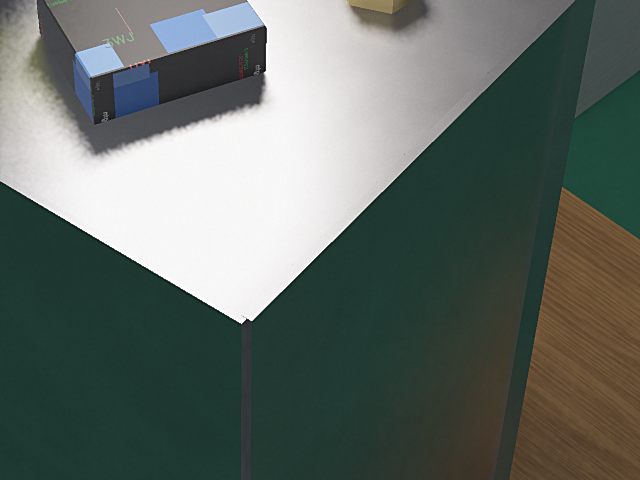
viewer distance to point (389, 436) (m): 1.03
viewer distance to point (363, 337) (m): 0.92
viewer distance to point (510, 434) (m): 1.22
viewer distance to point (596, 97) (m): 2.81
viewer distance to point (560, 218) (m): 1.76
